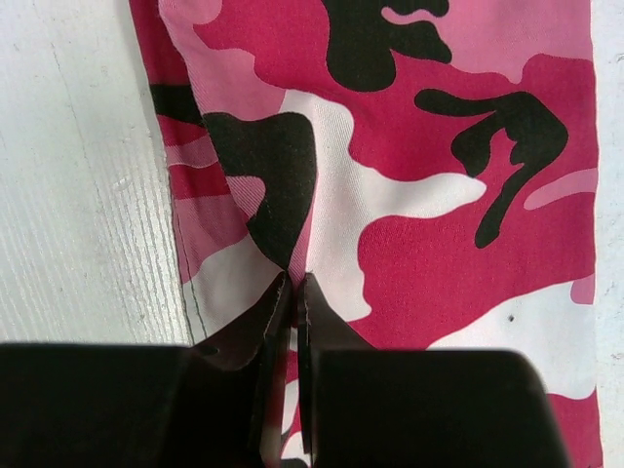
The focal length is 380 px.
**Work out how far the trousers seen at 439,244 is from the camera's viewpoint. (in millimetres)**
177 mm

**What's the range from the camera to the surface at 241,39 (millimetres)?**
153 mm

**I want to know how far the surface at 435,172 is from the camera. (in millimetres)**
162 mm

**Guess how far the surface at 355,271 is from the lens. (in millimetres)**
177 mm

**Is the surface at 229,306 more remote from the camera than the surface at 124,352?**
Yes

**Please compute the straight-line distance between the surface at 124,352 and the trousers seen at 439,244. (in millimetres)**
163 mm

**From the surface at 241,39, how far is the surface at 435,172 (millimetres)?**
97 mm

